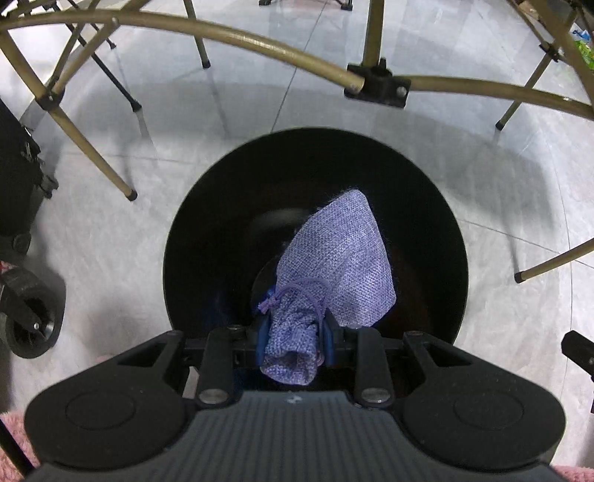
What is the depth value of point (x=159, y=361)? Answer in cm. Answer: 7.2 cm
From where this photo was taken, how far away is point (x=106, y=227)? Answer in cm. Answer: 47.7 cm
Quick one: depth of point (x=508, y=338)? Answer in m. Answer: 0.402 m
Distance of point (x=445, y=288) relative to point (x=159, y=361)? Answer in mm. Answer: 192 mm
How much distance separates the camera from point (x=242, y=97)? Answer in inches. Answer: 22.3 in
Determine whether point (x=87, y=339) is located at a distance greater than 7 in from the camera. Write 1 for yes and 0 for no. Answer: 1
